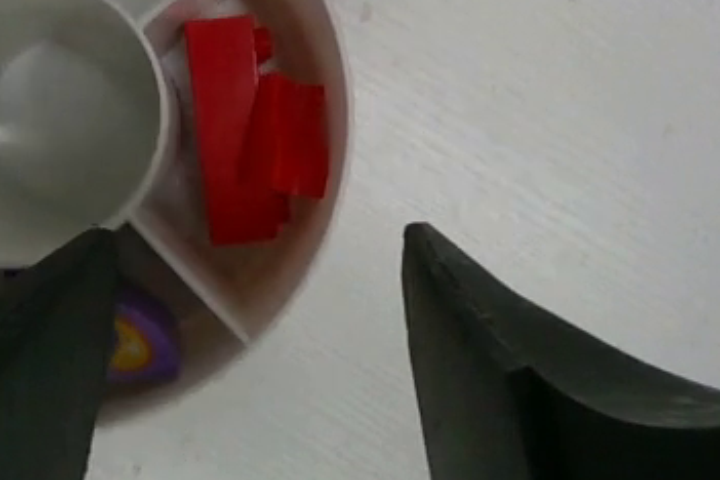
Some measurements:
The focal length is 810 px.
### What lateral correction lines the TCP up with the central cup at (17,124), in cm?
7.8 left

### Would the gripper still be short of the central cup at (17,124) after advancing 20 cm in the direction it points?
no

